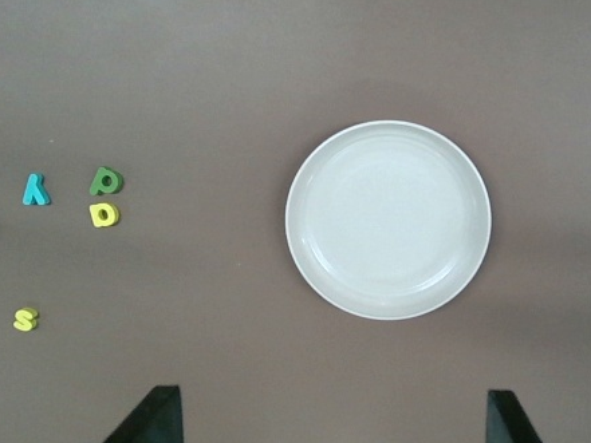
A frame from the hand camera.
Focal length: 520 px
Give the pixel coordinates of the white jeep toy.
Not in this picture

Point to the beige plate.
386,220

